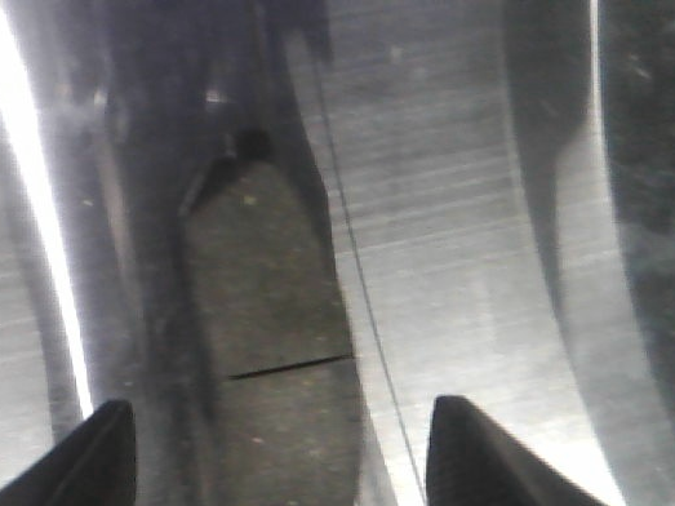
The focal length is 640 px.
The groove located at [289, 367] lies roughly 4.5cm from the fingertips.
